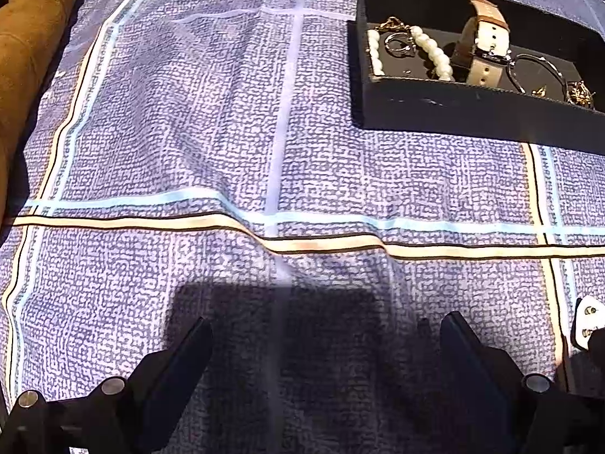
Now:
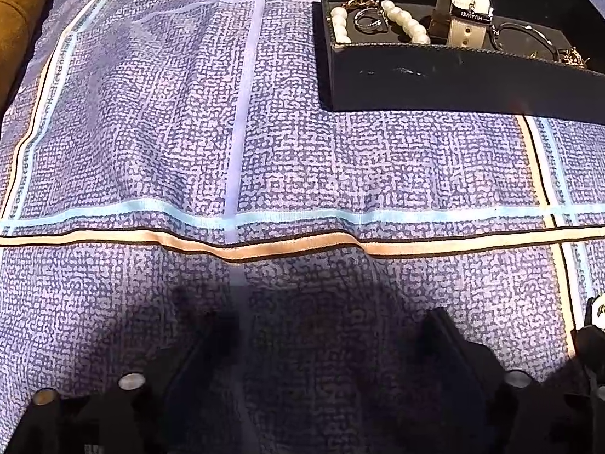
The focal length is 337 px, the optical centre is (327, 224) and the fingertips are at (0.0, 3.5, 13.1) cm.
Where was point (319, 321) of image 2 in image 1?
[347, 307]
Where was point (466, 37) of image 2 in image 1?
[484, 75]
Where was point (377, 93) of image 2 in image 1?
[403, 117]
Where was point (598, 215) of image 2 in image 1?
[586, 237]
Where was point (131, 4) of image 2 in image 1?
[172, 2]
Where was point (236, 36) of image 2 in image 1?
[277, 49]
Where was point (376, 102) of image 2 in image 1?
[401, 124]
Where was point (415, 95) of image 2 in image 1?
[435, 121]
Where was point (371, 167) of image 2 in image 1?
[393, 181]
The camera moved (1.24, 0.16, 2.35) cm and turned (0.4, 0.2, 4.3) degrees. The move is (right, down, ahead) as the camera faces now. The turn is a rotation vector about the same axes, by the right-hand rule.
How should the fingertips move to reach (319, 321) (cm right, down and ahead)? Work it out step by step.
Same point in image 1: (347, 307)
Lens distortion: small
Corrected for the turn = (347, 307) rotated by (-0.4, -0.2, -4.3) degrees = (352, 308)
Parallax in x = 352 - 319 = 33 px
Pixels from centre = 352 - 327 = 25 px
Depth = (focal length · move right - pixels from centre · move ahead) / parallax = (337 · 1.24 - 25 · 2.35) / 33 = (417.88 - 58.75) / 33 = 359.13 / 33 = 10.9 cm
Right of the camera = (x - centre x) · depth / focal length = (319 - 327) · 10.9 / 337 = -0.3 cm
Down from the camera = (y - centre y) · depth / focal length = (321 - 224) · 10.9 / 337 = 3.1 cm
From the fingertips = (right, down, depth) - fingertips = (-0.3, 3.1, 10.9) - (0.0, 3.5, 13.1) = (-0.3, -0.4, -2.2) cm
Between the fingers? yes
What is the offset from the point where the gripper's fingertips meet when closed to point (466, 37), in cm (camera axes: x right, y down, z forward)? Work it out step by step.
Same point in image 1: (484, 75)
Lens distortion: too large to triangulate
Depth ≈ 12.1 cm
Right of the camera ≈ 6.0 cm
Down from the camera ≈ -8.1 cm
From the fingertips = (right, down, depth) - fingertips = (6.0, -8.1, 12.1) - (0.0, 3.5, 13.1) = (6.0, -11.6, -1.0) cm
Between the fingers? no
